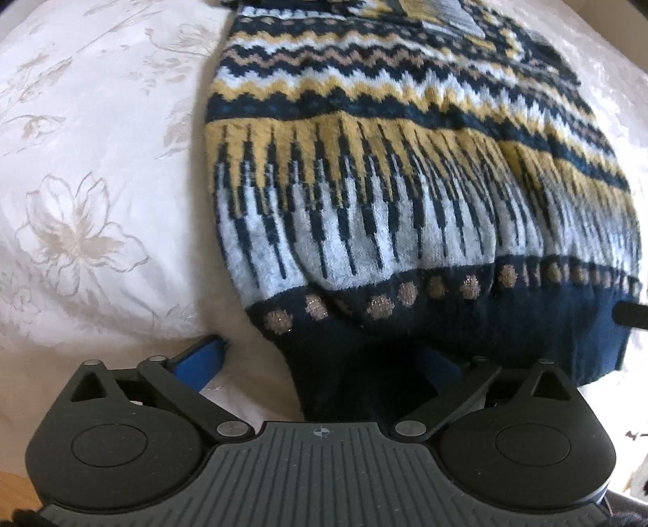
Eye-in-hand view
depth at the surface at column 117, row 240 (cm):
13.2
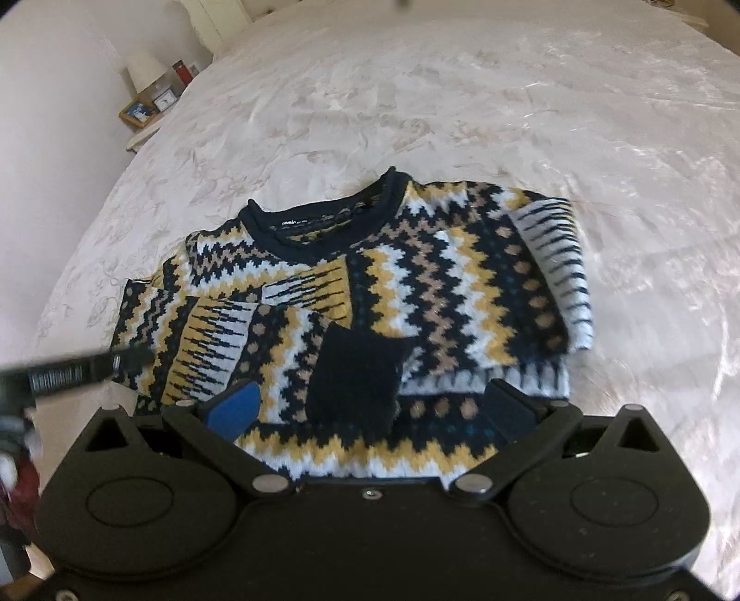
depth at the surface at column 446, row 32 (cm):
52.1
